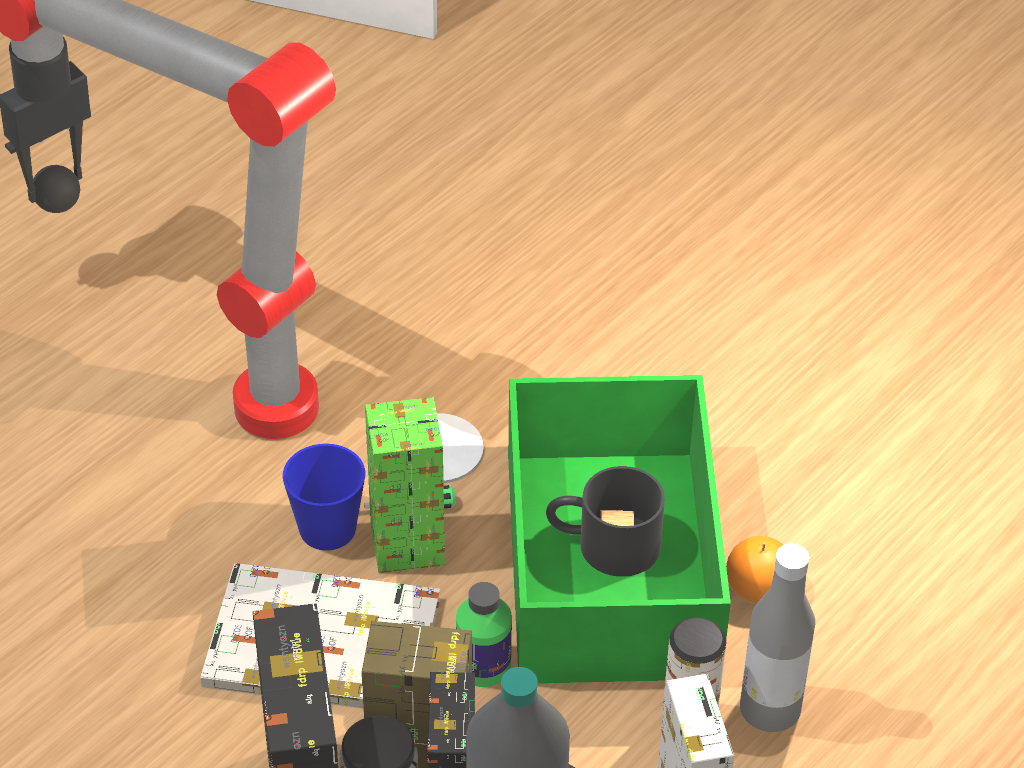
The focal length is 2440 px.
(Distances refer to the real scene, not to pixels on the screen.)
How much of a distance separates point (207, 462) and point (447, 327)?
1.063 feet

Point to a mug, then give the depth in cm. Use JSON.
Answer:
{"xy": [611, 539], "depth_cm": 244.8}

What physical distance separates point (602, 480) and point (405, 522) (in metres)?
0.210

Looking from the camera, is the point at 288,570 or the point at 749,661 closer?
the point at 749,661

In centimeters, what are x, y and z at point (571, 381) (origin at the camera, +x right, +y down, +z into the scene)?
(6.1, -0.3, 251.5)

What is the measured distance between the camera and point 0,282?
277.7 centimetres

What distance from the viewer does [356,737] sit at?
222.9cm

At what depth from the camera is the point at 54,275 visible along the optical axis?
9.141ft

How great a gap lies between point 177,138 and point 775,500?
0.889 metres

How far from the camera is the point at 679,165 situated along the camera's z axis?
292.7cm

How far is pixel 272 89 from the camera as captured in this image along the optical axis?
7.375ft

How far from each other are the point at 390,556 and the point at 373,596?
48mm

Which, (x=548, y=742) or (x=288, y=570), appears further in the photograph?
(x=288, y=570)

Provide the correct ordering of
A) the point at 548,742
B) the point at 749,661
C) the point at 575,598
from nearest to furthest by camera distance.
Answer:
the point at 548,742
the point at 749,661
the point at 575,598

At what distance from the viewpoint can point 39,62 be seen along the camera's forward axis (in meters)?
2.485

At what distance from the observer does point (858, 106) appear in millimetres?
3006

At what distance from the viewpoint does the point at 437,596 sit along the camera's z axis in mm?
2451

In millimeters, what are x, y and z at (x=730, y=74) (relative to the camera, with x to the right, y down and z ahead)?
(273, -386, 3046)
